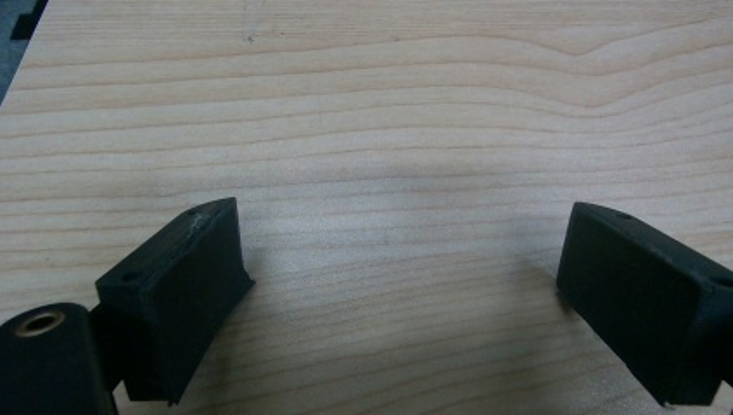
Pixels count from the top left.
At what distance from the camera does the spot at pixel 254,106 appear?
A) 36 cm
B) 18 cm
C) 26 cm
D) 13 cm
D
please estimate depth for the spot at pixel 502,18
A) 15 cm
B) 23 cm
A
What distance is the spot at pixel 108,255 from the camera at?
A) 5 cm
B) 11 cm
B
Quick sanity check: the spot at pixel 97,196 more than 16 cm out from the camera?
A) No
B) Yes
A
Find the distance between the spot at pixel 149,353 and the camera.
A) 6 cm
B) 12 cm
A
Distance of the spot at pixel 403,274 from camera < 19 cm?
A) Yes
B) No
A
